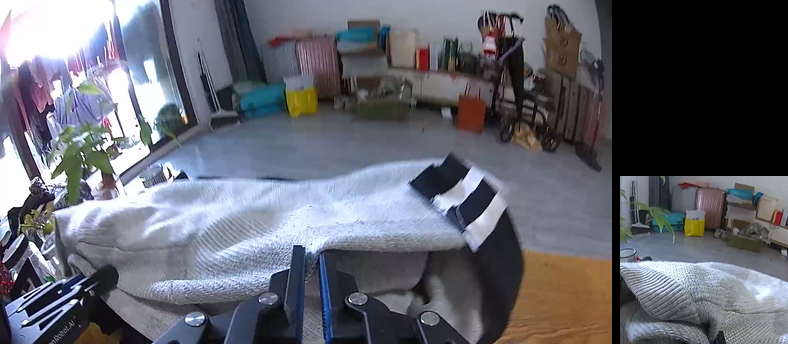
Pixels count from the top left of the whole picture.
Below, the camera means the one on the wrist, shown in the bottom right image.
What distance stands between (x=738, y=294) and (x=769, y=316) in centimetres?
4.3

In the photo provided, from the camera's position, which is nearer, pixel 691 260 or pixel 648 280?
pixel 648 280

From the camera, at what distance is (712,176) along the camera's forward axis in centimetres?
256.0

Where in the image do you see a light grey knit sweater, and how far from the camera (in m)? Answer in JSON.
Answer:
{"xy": [730, 299], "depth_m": 0.138}

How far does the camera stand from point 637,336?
0.099 meters

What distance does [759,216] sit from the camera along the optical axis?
2.167 m

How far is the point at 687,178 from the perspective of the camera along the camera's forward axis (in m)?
2.771

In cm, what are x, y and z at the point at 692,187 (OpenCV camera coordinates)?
(-20.0, -136.7, 264.6)

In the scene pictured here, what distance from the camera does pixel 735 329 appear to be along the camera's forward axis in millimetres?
123

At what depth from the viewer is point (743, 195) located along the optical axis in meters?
2.087

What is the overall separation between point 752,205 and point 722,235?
0.660 m

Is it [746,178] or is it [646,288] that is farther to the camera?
[746,178]

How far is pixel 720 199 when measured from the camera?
240.6cm

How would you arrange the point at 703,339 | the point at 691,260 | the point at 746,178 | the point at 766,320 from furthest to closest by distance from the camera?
the point at 746,178 → the point at 691,260 → the point at 766,320 → the point at 703,339

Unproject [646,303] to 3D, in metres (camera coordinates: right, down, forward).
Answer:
(-0.041, 0.029, 0.100)

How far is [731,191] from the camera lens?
6.926 feet

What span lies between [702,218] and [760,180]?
1.204 m
